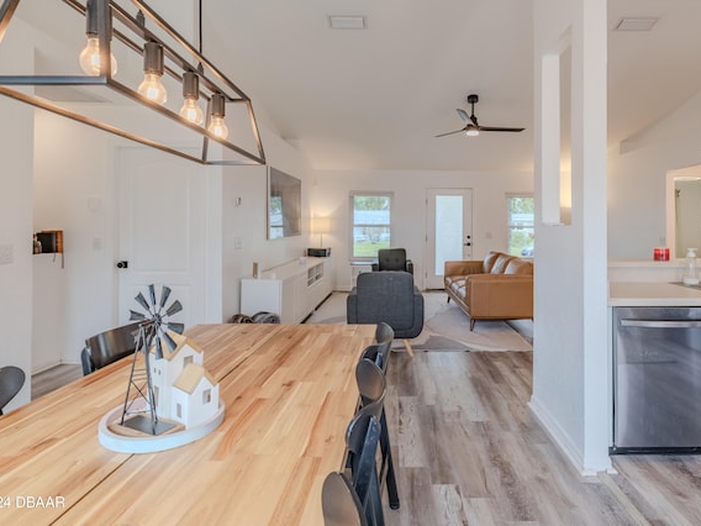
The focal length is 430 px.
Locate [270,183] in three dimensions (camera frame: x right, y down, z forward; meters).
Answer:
(-1.01, -1.01, 5.45)

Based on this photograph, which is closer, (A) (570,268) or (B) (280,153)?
(A) (570,268)

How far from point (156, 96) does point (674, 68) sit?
18.9 feet

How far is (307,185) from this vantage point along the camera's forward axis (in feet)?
26.0

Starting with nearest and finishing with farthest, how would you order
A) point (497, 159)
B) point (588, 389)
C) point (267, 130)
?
point (588, 389) → point (267, 130) → point (497, 159)

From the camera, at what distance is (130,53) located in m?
4.04

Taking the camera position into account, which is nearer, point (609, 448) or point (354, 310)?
point (609, 448)

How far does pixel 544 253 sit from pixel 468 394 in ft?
4.02

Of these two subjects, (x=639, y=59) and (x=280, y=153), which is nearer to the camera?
(x=639, y=59)

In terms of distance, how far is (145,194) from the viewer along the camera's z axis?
4.09 meters

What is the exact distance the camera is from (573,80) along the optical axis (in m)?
2.36

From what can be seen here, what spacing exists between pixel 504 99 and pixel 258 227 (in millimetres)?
3543

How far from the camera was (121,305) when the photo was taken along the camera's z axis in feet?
13.5

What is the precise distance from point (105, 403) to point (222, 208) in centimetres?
283

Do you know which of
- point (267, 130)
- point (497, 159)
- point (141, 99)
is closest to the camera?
point (141, 99)

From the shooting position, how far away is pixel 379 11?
3.84 metres

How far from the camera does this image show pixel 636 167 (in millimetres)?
6633

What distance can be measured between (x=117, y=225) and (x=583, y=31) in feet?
13.0

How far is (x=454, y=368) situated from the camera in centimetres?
389

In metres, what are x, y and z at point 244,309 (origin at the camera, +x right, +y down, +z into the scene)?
(-1.09, 0.48, 4.44)

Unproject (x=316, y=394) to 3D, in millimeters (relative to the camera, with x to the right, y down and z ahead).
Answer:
(-114, 445, 1449)

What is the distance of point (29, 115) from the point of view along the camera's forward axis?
2.78m

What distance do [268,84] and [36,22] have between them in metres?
2.41
